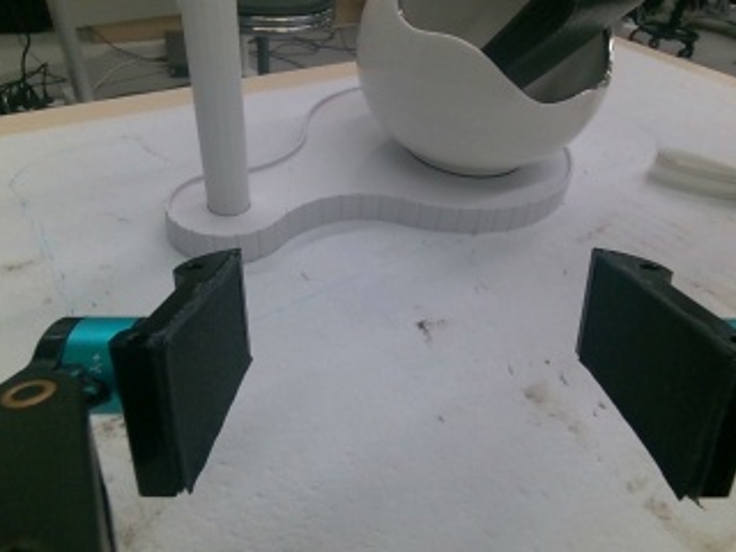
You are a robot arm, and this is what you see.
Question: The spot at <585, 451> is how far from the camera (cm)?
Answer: Estimated at 17.2 cm.

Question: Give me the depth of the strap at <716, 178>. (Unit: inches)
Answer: I'd say 12.9 in.

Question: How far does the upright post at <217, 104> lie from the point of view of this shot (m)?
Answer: Its depth is about 0.200 m.

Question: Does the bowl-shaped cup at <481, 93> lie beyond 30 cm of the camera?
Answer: No.

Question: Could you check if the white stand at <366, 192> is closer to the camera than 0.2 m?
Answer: No.

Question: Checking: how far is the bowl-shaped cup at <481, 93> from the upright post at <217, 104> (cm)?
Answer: Close to 11.4 cm.

